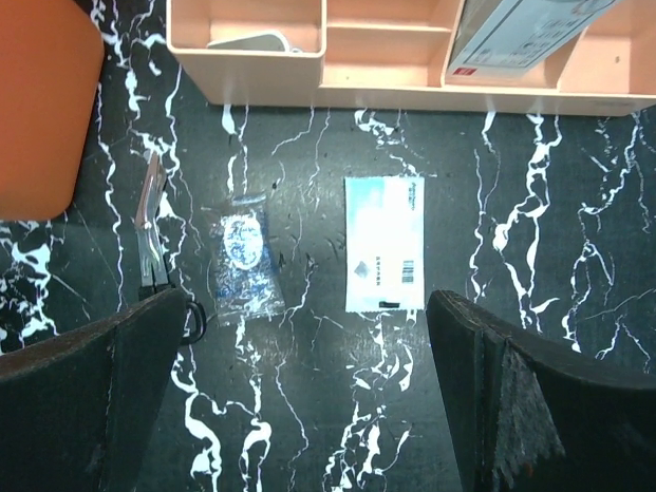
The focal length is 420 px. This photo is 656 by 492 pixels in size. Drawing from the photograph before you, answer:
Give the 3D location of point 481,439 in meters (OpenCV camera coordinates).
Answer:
(0.038, 0.048, 0.101)

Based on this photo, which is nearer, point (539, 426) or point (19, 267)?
point (539, 426)

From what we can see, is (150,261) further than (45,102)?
Yes

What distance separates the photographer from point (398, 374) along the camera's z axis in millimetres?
319

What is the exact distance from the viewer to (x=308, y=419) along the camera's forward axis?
0.317 metres

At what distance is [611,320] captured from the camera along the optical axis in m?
0.327

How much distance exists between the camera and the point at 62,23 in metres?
0.247

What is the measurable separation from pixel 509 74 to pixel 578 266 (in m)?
0.159

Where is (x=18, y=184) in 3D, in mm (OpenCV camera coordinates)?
(-178, -36, 237)

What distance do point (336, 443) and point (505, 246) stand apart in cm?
20.1

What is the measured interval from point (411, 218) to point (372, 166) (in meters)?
0.049

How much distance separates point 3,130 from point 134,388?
190 mm

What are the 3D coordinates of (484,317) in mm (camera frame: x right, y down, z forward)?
(43, 19, 113)

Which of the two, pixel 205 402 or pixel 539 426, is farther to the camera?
pixel 205 402

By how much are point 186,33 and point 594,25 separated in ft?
0.947

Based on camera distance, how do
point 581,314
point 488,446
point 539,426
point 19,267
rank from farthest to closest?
point 581,314 → point 19,267 → point 488,446 → point 539,426

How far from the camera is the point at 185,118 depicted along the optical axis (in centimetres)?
30.7

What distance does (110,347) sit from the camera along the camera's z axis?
95mm

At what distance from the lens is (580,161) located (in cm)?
32.2

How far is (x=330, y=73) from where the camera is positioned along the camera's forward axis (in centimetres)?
30.1

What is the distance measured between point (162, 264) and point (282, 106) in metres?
0.148

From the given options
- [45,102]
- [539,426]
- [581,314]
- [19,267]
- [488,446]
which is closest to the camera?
[539,426]

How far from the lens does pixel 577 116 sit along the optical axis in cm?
32.2
